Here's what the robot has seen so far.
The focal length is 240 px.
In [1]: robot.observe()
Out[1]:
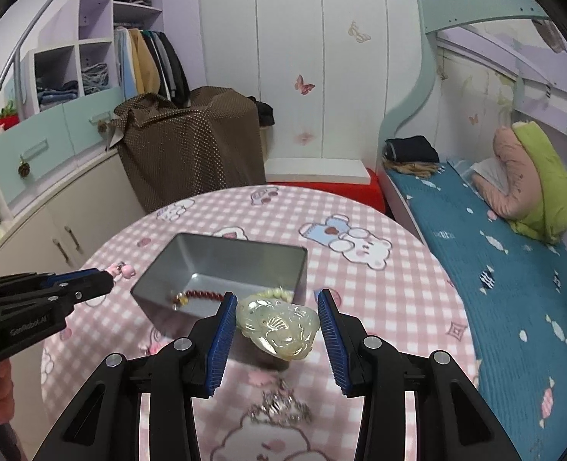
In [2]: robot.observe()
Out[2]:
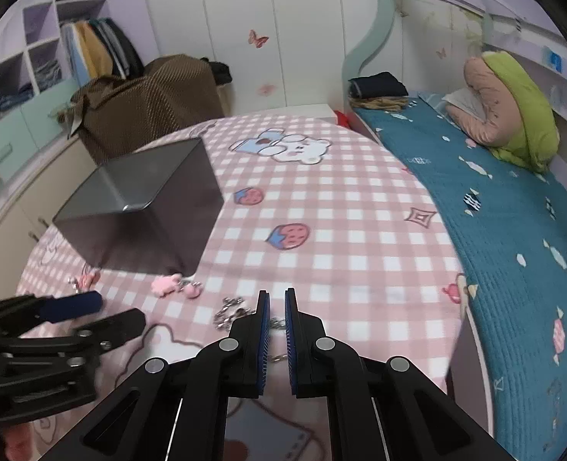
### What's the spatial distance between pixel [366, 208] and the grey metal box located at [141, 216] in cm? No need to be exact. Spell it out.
Seventeen centimetres

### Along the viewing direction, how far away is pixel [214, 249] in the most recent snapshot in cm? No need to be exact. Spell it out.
Eighteen centimetres

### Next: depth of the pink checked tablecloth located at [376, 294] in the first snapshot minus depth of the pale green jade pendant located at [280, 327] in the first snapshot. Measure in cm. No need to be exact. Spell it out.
Fourteen centimetres

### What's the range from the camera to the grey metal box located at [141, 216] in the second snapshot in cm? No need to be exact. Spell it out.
Thirteen centimetres

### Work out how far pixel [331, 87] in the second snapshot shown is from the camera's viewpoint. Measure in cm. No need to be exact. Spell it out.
One hundred thirty-three centimetres

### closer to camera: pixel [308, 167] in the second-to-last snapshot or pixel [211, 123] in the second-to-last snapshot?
Pixel [211, 123] in the second-to-last snapshot

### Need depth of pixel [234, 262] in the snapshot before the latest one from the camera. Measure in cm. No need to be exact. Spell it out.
Twenty-six centimetres

